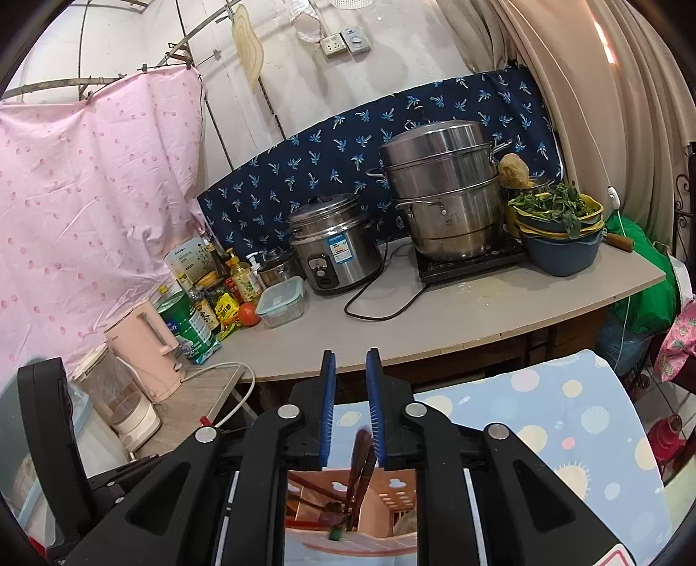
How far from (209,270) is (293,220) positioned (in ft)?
1.760

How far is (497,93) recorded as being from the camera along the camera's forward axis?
2.038ft

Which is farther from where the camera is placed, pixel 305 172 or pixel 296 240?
pixel 305 172

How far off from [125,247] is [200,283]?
348 mm

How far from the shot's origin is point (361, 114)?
770mm

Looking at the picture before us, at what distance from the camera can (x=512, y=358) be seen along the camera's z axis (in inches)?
23.05

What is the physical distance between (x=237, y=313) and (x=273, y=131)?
0.743 metres

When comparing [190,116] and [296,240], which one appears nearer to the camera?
[296,240]

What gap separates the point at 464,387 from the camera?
1.278ft

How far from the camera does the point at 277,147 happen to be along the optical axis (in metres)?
0.868

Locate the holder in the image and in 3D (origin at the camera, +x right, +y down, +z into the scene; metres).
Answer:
(383,501), at (0.037, 0.227, 0.228)

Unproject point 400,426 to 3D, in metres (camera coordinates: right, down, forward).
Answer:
(0.014, 0.038, 0.070)

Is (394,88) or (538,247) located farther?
(394,88)

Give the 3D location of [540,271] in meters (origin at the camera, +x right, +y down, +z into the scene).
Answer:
(0.448, -0.051, 0.520)

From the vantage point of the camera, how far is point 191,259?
96.3cm

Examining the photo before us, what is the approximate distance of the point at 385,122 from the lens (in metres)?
0.773

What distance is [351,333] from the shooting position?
0.599 metres

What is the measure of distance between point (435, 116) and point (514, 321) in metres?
0.715
